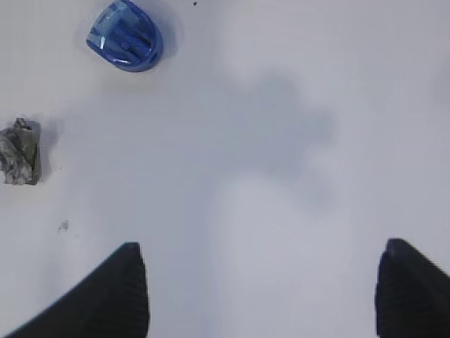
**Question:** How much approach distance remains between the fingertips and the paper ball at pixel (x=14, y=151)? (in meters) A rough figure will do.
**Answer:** Still 0.15 m.

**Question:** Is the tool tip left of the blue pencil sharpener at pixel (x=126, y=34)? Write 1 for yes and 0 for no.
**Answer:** 0

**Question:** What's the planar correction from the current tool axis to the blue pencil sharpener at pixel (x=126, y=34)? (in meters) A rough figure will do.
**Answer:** You'd move 0.07 m to the left and 0.02 m up.

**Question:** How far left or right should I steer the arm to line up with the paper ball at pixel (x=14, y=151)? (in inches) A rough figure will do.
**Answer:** My estimate is 5 in to the left.

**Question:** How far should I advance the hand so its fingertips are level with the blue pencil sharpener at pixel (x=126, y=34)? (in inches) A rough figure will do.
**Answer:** Roughly 7 in.

